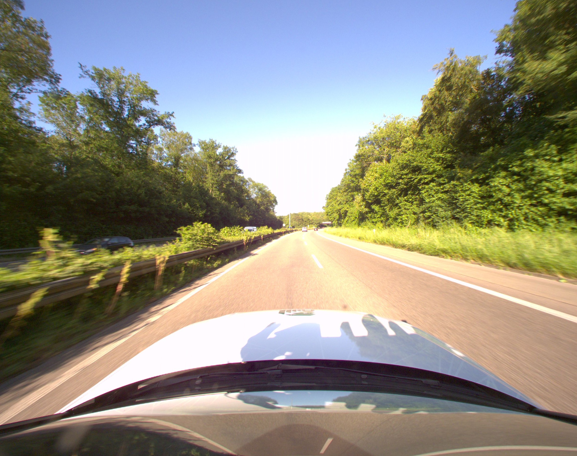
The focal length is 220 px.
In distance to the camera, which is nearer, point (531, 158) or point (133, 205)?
point (531, 158)

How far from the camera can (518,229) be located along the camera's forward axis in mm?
11009

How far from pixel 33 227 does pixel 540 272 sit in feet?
101

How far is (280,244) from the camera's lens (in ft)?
68.8

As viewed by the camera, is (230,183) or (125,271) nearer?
(125,271)

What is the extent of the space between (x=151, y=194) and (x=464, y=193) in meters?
34.8

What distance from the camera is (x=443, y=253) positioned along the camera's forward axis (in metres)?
11.1

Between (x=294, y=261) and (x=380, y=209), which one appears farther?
(x=380, y=209)

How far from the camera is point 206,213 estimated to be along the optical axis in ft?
154

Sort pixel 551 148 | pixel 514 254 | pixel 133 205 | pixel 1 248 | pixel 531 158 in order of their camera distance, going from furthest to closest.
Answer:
1. pixel 133 205
2. pixel 1 248
3. pixel 531 158
4. pixel 551 148
5. pixel 514 254

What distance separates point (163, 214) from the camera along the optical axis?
32767 millimetres

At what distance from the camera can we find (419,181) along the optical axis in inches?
793

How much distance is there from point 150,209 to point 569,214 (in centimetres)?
3696

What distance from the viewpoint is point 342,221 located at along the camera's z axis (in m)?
59.3

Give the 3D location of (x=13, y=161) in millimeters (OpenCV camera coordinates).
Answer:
(-23624, -5615, 19303)

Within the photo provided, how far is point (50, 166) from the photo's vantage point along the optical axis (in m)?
20.5

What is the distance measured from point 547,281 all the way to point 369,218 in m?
29.0

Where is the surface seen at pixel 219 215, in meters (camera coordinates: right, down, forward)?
(-17.46, -3.07, 55.77)

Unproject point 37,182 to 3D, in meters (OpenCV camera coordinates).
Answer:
(-20.30, -3.60, 18.14)

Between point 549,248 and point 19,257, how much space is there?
2809 cm

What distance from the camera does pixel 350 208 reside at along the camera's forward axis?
167ft

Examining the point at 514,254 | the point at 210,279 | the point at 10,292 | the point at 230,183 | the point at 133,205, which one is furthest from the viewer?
the point at 230,183

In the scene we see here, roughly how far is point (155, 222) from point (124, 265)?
30950 millimetres
